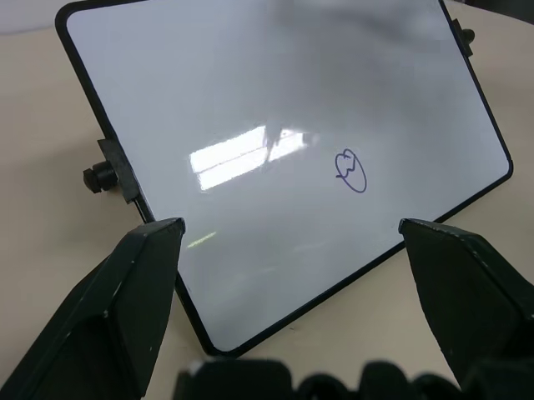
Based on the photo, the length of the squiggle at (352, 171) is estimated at 29 mm.
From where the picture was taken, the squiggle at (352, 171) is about 211 mm away.
